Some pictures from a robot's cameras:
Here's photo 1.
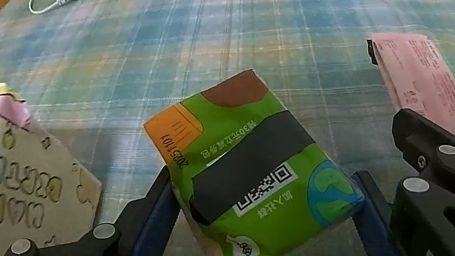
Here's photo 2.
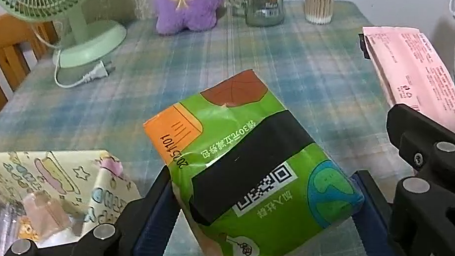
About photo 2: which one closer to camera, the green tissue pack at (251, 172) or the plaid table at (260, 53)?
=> The green tissue pack.
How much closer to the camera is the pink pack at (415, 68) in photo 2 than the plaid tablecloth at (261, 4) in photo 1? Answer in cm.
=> 15.3 cm.
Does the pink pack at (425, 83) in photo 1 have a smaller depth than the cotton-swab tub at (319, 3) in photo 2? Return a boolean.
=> True
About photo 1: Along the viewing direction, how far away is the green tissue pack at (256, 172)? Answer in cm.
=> About 9.9 cm.
